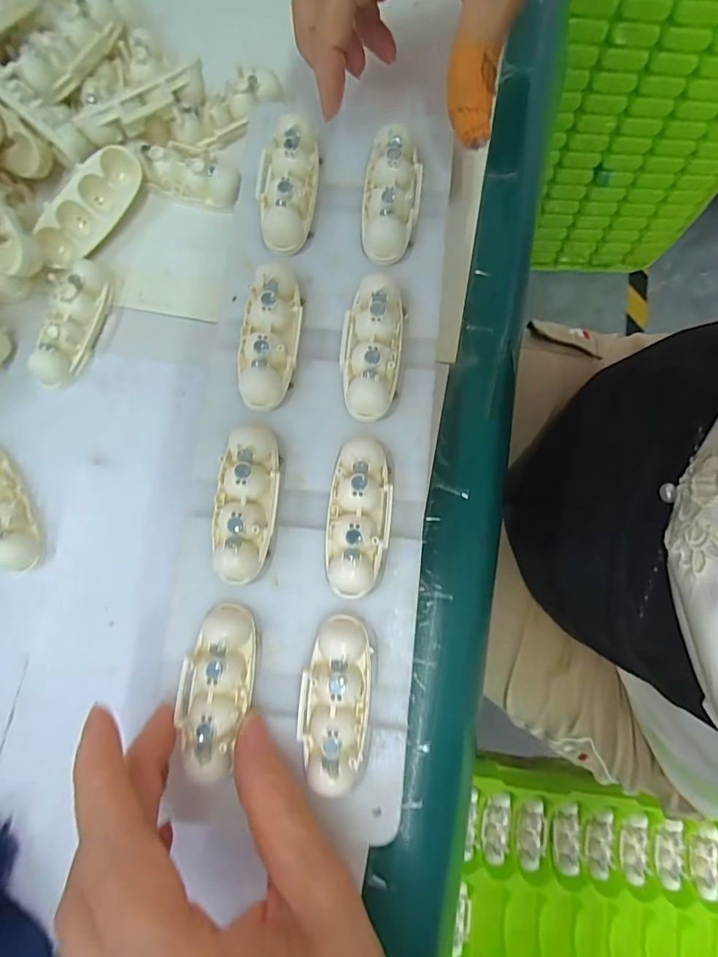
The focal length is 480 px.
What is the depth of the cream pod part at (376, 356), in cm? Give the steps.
Opposite edges: (378, 273), (364, 421)
Actual size ≈ 6.4 cm
Size in pixels = sqrt((378 - 364)^2 + (421 - 273)^2) = 149 px
Depth = focal length * actual size / size in pixels = 480 * 6.4 / 149 = 20.6 cm
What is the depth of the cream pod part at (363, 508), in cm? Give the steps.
Opposite edges: (368, 438), (350, 599)
Actual size ≈ 6.5 cm
Size in pixels = sqrt((368 - 350)^2 + (599 - 438)^2) = 162 px
Depth = focal length * actual size / size in pixels = 480 * 6.5 / 162 = 19.3 cm
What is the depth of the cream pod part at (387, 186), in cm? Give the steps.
Opposite edges: (400, 125), (384, 266)
Actual size ≈ 6.4 cm
Size in pixels = sqrt((400 - 384)^2 + (266 - 125)^2) = 142 px
Depth = focal length * actual size / size in pixels = 480 * 6.4 / 142 = 21.6 cm
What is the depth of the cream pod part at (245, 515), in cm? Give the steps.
Opposite edges: (254, 426), (237, 584)
Actual size ≈ 6.4 cm
Size in pixels = sqrt((254 - 237)^2 + (584 - 426)^2) = 159 px
Depth = focal length * actual size / size in pixels = 480 * 6.4 / 159 = 19.3 cm
